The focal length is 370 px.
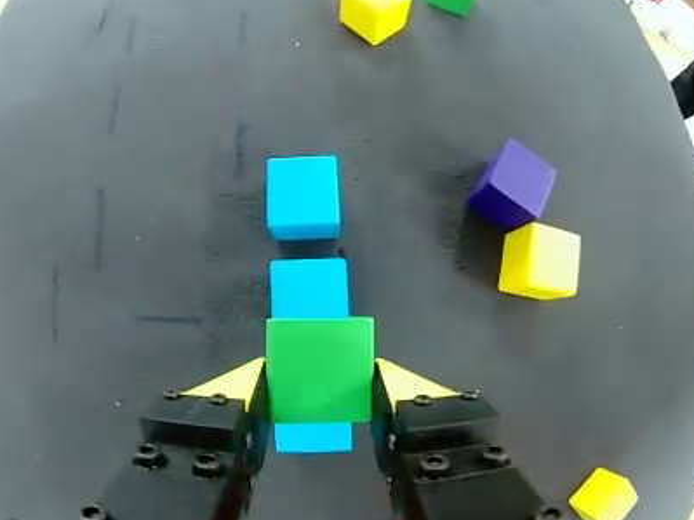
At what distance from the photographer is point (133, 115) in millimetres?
179

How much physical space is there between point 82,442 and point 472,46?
0.344 metres

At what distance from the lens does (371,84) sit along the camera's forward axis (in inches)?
7.53

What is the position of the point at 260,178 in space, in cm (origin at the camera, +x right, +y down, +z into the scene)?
(-4.4, -4.1, 17.9)

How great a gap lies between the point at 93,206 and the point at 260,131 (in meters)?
0.106

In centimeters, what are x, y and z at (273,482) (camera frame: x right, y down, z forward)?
(-3.4, 11.3, 15.8)

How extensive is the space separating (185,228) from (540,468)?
0.786 ft

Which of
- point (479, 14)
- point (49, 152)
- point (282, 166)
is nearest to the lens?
point (282, 166)

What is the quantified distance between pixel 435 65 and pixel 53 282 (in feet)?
0.867

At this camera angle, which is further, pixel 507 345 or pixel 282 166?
pixel 507 345

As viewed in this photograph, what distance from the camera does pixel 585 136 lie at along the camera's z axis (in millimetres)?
199

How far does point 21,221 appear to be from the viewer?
163 millimetres

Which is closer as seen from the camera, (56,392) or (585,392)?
(56,392)

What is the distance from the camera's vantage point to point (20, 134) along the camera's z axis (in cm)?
17.1

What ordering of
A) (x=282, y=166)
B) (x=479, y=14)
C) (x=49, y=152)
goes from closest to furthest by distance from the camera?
1. (x=282, y=166)
2. (x=49, y=152)
3. (x=479, y=14)

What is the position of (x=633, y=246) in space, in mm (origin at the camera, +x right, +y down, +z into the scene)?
(194, -4, 191)

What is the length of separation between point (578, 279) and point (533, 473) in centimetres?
11.6

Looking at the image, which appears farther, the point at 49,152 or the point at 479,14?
the point at 479,14

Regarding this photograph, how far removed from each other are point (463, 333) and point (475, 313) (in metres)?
0.012

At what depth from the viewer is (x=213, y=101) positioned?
18.3cm

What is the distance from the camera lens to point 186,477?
0.192 ft

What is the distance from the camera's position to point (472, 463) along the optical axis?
0.217 feet

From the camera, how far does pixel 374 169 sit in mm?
184
